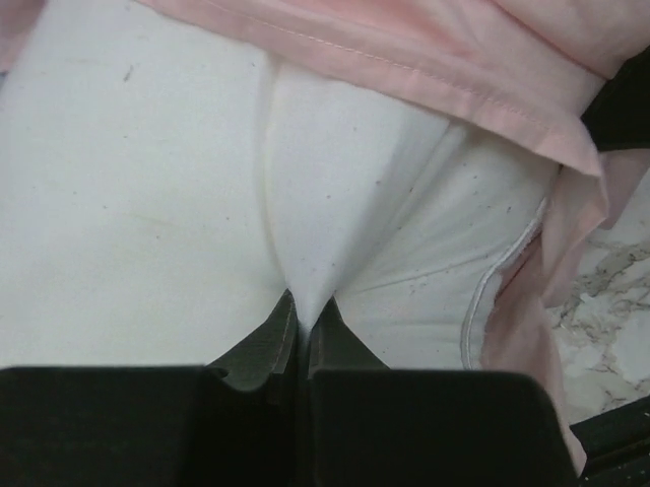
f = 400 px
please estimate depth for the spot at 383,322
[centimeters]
15.8
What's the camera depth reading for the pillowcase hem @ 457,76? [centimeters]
13.6
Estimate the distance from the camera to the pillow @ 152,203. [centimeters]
17.6
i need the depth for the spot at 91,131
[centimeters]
18.4
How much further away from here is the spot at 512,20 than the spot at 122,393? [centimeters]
10.5
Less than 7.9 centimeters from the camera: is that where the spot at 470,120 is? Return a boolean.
False
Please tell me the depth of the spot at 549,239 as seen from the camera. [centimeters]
18.1
